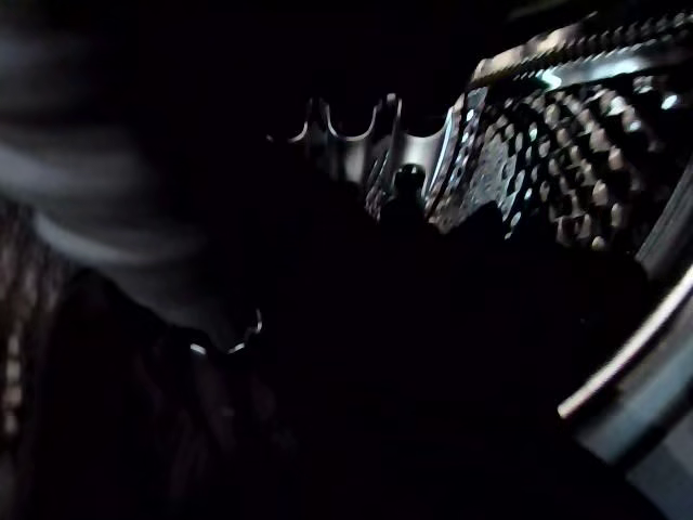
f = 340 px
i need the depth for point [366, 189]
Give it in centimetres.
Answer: 16.3 cm
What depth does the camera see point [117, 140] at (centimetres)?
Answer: 5.0 cm
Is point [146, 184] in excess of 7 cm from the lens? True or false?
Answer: false
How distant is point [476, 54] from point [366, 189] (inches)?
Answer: 3.3 in
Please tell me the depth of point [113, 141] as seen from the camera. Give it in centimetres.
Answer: 5.0 cm
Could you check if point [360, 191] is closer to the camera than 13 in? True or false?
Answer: true
